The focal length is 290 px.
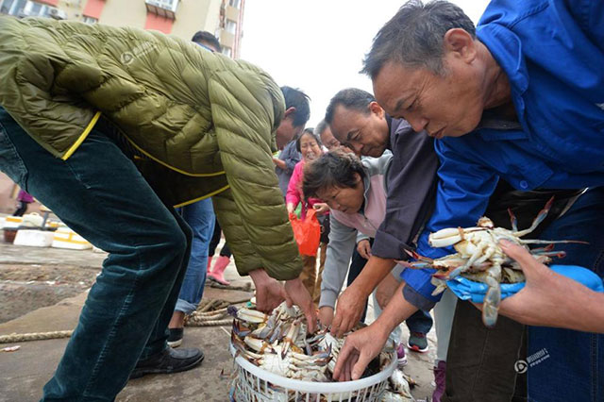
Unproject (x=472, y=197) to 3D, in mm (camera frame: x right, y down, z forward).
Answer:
(690, -13, 1174)

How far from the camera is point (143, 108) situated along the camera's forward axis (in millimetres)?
1053

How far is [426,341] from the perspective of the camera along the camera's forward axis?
2316mm

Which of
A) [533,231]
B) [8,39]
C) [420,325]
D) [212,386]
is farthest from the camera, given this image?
[420,325]

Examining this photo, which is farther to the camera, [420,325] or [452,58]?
[420,325]

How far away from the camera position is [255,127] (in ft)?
3.70

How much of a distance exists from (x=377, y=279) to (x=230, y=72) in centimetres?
109

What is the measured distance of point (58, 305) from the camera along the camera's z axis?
2.44 meters

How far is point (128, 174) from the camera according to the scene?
103cm

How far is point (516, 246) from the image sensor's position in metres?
0.72

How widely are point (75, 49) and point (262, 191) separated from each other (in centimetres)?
78

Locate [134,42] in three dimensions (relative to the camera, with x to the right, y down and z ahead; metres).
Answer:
(-0.62, -0.58, 1.07)

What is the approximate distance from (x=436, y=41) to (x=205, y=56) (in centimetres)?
84

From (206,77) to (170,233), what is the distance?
62cm

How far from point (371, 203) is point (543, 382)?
44.3 inches

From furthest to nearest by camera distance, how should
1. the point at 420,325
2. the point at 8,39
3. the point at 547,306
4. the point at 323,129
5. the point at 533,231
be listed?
the point at 323,129
the point at 420,325
the point at 533,231
the point at 8,39
the point at 547,306

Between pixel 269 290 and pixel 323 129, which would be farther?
pixel 323 129

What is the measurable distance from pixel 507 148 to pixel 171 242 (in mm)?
1272

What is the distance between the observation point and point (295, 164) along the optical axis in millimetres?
3533

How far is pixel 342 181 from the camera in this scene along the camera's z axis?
1.85 m

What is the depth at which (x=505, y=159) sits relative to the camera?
3.42ft

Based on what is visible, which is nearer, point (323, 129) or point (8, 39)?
point (8, 39)

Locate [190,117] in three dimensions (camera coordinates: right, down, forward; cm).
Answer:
(-44, -33, 115)
